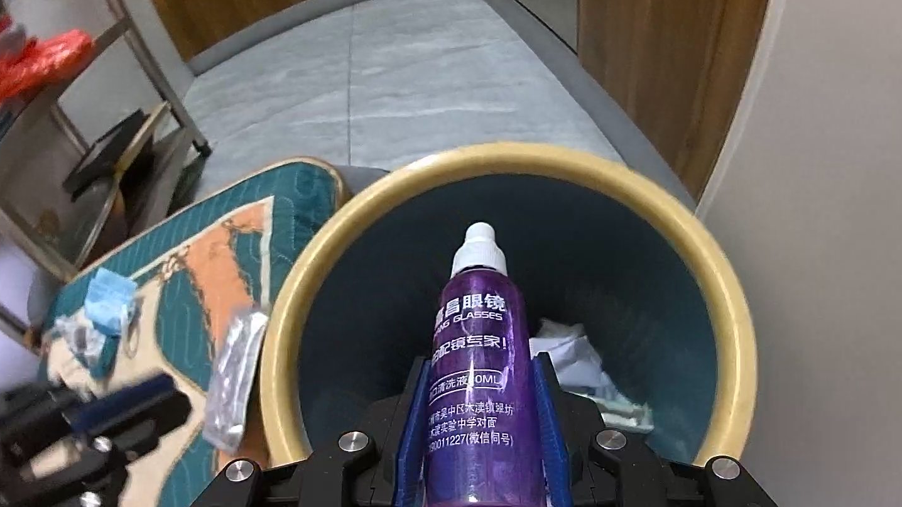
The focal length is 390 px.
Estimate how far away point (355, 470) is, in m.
0.070
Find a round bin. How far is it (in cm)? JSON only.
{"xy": [600, 247], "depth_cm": 25.7}
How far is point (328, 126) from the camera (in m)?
0.735
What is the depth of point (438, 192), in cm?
24.7
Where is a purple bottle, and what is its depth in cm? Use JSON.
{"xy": [485, 483], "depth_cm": 8.2}
